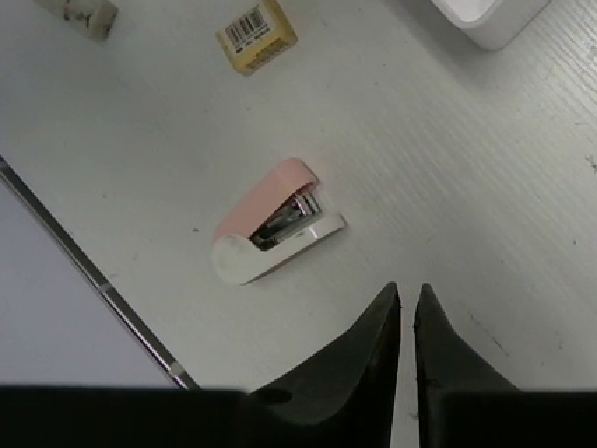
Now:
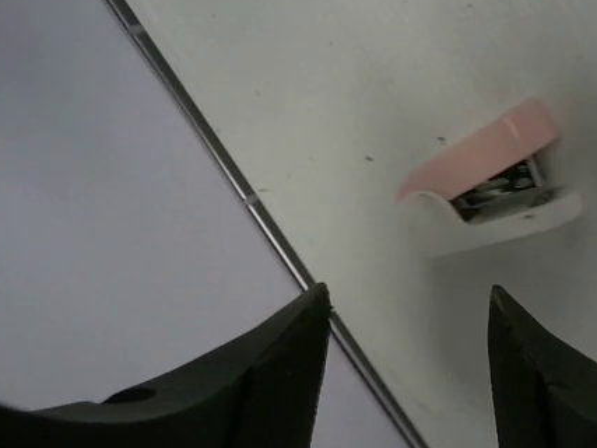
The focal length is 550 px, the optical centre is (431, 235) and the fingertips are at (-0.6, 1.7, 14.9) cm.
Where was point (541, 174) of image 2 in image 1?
[313, 207]
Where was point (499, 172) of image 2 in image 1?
[277, 209]
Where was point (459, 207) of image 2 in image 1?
[256, 242]
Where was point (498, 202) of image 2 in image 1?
[282, 232]
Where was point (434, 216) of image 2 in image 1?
[238, 251]
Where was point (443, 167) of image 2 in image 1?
[237, 213]
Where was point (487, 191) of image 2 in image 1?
[274, 226]
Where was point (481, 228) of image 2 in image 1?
[272, 252]
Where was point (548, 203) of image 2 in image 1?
[315, 222]
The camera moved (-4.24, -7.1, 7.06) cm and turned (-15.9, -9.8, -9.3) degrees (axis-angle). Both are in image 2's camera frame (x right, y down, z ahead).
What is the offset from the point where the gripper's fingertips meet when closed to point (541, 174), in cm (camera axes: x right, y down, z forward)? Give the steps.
Match in image 1: (313, 207)
Lens distortion: small
Corrected for the turn = (313, 207) rotated by (15.9, 9.8, 9.3) degrees = (424, 38)
Disparity in y = 38 − 174 = -136 px
Pixels from centre = 38 − 235 = -197 px
Depth = (focal length × move down − pixels from centre × move ahead) / disparity = (550 × (-7.1) − (-197) × 7.06) / (-136) = (-3905 − (-1390.82)) / (-136) = -2514.18 / (-136) = 18.5 cm
Right of the camera = (x − centre x) × depth / focal length = (541 − 431) × 18.5 / 550 = 3.7 cm
Down from the camera = (y − centre y) × depth / focal length = (174 − 235) × 18.5 / 550 = -2.1 cm
Offset = (right, down, depth) − fingertips = (3.7, -2.1, 18.5) − (-0.6, 1.7, 14.9) = (4.3, -3.8, 3.6) cm
Is that point where the fingertips would close? no
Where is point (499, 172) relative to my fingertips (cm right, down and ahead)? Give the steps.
Match in image 1: (277, 209)
Lens distortion: small
Corrected for the turn = (277, 209) rotated by (15.9, 9.8, 9.3) degrees = (388, 35)
Disparity in y = 35 − 172 = -137 px
Pixels from centre = 35 − 235 = -200 px
Depth = (focal length × move down − pixels from centre × move ahead) / disparity = (550 × (-7.1) − (-200) × 7.06) / (-137) = (-3905 − (-1412)) / (-137) = -2493 / (-137) = 18.2 cm
Right of the camera = (x − centre x) × depth / focal length = (499 − 431) × 18.2 / 550 = 2.3 cm
Down from the camera = (y − centre y) × depth / focal length = (172 − 235) × 18.2 / 550 = -2.1 cm
Offset = (right, down, depth) − fingertips = (2.3, -2.1, 18.2) − (-0.6, 1.7, 14.9) = (2.9, -3.8, 3.3) cm
Is that point where the fingertips would close? no
